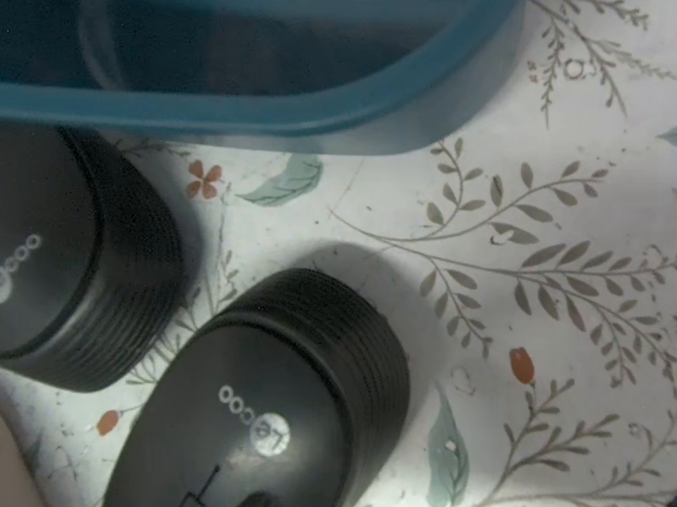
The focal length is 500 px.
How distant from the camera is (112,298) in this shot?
155 mm

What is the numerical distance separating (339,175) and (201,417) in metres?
0.072

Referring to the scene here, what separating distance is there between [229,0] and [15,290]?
0.332ft

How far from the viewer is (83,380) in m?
0.166

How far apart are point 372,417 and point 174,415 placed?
5.0cm

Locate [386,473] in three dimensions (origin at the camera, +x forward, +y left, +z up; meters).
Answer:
(0.149, -0.015, -0.060)

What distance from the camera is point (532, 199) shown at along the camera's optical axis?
138mm

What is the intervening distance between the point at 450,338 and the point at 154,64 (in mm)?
128

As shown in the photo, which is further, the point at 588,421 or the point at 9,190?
the point at 9,190

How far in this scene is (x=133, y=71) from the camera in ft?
0.618

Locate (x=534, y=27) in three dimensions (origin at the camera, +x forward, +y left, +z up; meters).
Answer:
(0.141, -0.059, 0.064)

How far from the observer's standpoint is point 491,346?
14.0 centimetres

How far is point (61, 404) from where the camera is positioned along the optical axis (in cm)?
19.0

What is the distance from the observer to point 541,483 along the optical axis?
13.3 cm

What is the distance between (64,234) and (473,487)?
127 mm

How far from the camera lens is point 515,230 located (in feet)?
0.457

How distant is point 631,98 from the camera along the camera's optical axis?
129 mm

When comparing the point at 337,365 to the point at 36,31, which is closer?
the point at 337,365

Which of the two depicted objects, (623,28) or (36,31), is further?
(36,31)

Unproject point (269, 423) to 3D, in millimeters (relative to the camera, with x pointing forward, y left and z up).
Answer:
(129, 14, -38)

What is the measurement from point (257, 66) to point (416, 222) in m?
0.072
